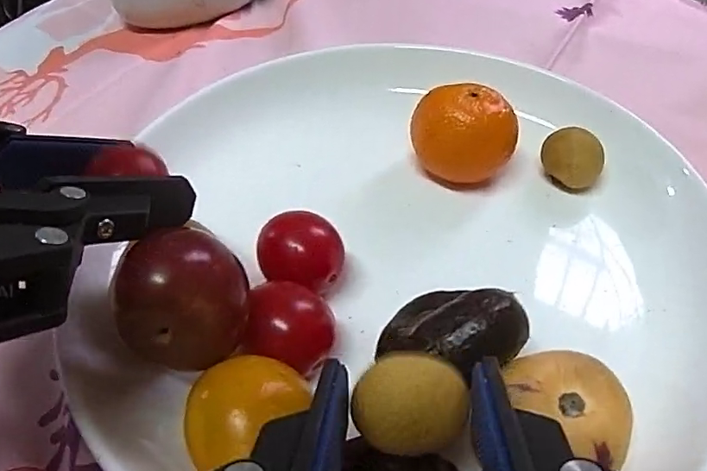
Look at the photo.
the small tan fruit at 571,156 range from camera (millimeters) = 226
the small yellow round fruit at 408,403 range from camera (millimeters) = 117
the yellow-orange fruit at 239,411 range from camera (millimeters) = 121
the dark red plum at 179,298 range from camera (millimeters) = 124
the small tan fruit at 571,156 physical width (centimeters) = 2.9
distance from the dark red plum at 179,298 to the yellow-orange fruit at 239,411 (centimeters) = 3.2
